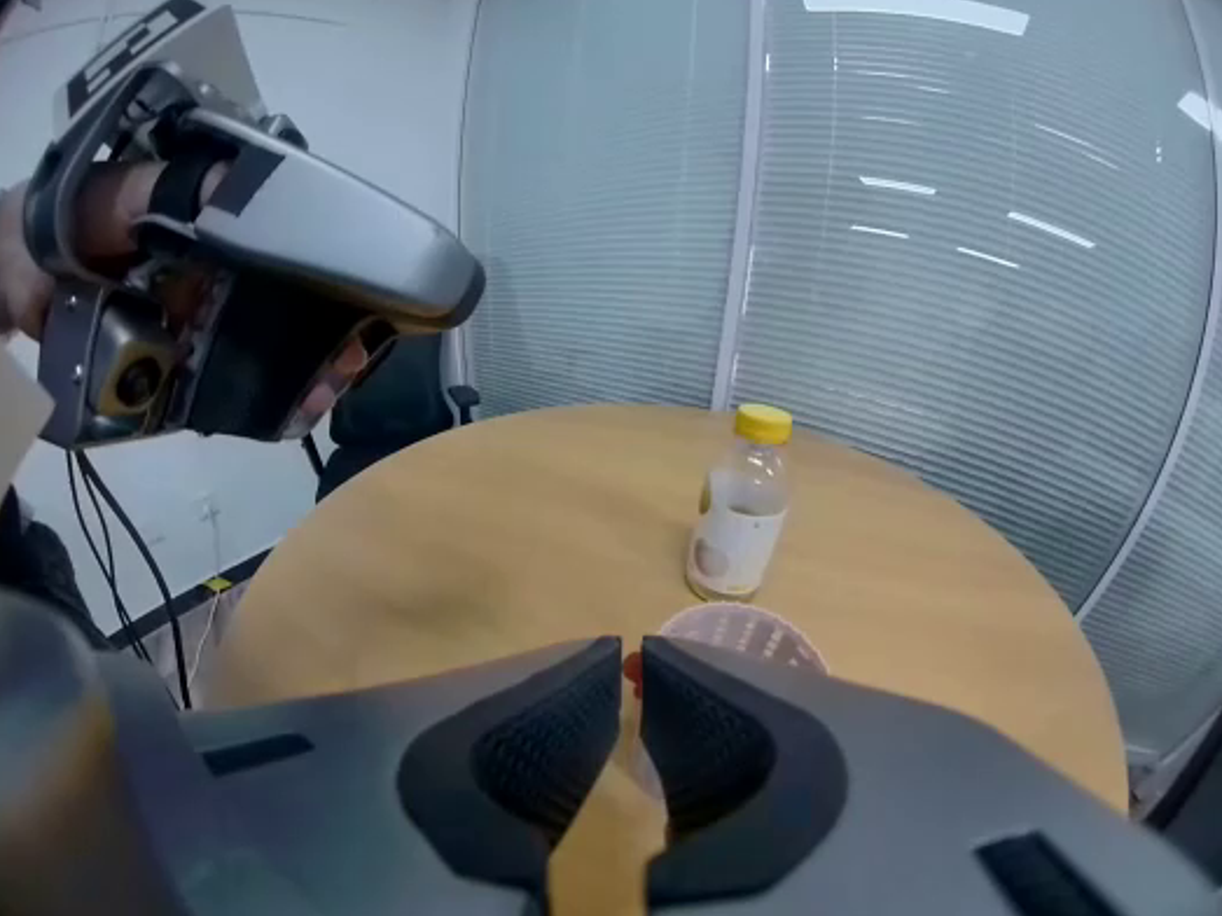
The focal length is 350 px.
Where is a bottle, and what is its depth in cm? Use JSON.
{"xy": [746, 491], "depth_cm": 25.1}
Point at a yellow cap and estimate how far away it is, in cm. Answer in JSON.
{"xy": [755, 421], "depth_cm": 24.0}
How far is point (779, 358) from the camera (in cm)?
76.8
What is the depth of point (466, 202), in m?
1.133
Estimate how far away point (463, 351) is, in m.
1.415
